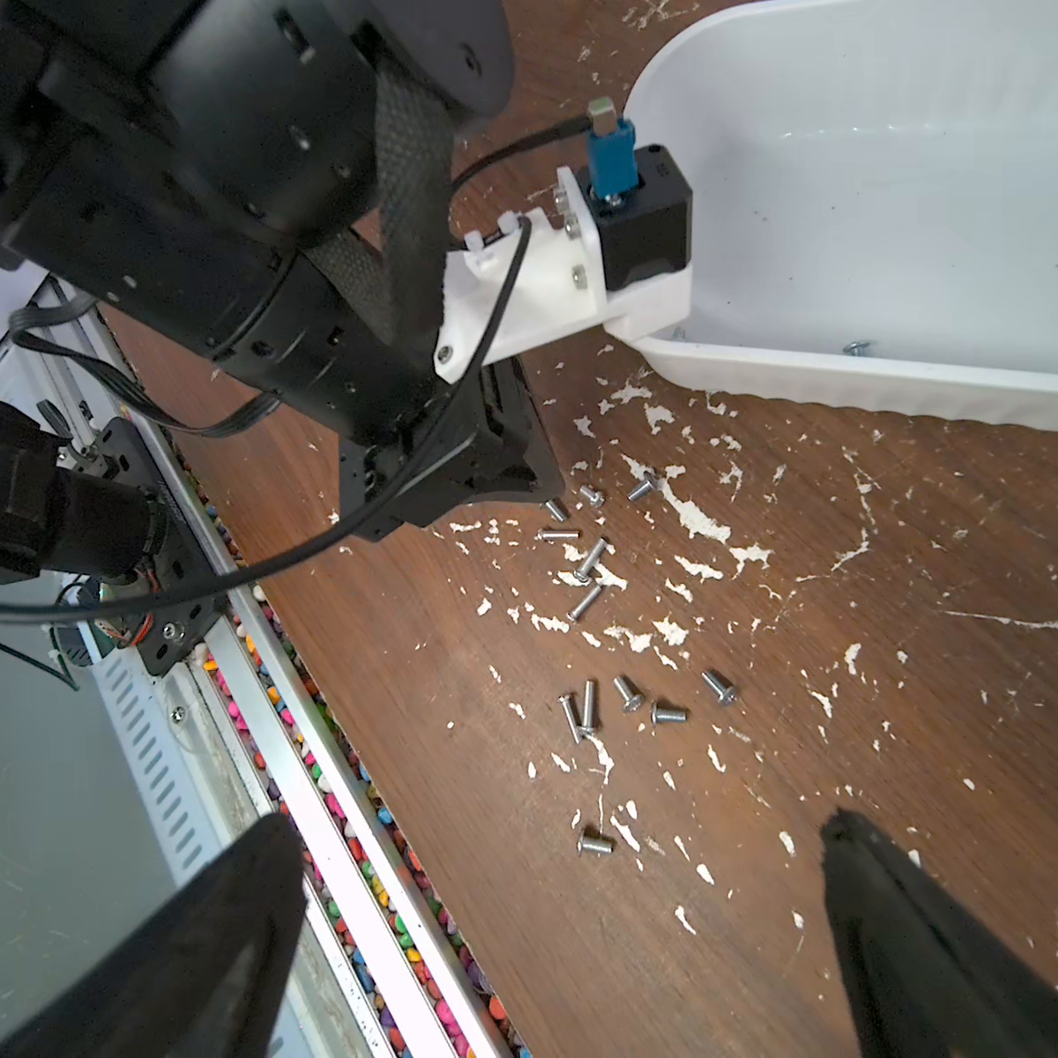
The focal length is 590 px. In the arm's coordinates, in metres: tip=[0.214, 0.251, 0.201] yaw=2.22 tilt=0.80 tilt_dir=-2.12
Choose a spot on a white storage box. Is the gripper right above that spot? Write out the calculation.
White storage box: at (1030, 192)
Going straight down, the gripper lands at: (705, 747)
Error right in the picture ≈ 0.159 m
Error up in the picture ≈ 0.227 m
Picture right, in the arm's axes = (cos(yaw), sin(yaw)) = (cos(2.22), sin(2.22)) = (-0.605, 0.797)
Picture up, in the arm's axes = (-sin(yaw), cos(yaw)) = (-0.797, -0.605)
Move = error right · picture right + error up · picture up = 0.159 · (-0.605, 0.797) + 0.227 · (-0.797, -0.605) = (-0.277, -0.011) m
Goal = tip + move = (0.214, 0.251) + (-0.277, -0.011) = (-0.063, 0.240) m
Distance to move = √((-0.277)² + (-0.011)²) = 0.277 m
Lined up (within 0.02 m)? 0.277 ≥ 0.02, so no
